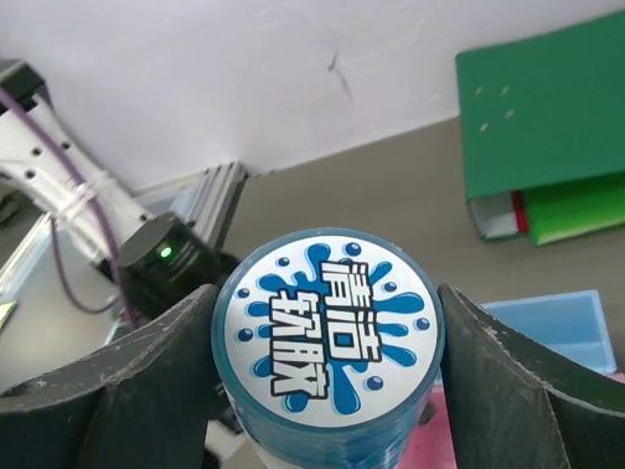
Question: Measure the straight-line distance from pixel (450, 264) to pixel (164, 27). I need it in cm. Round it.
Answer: 59 cm

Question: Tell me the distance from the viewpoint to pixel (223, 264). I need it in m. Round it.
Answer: 0.43 m

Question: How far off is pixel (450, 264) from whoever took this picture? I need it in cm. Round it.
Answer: 56 cm

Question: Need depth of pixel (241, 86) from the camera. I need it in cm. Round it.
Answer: 85 cm

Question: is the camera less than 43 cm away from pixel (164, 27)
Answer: nope

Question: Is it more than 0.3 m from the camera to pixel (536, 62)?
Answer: yep

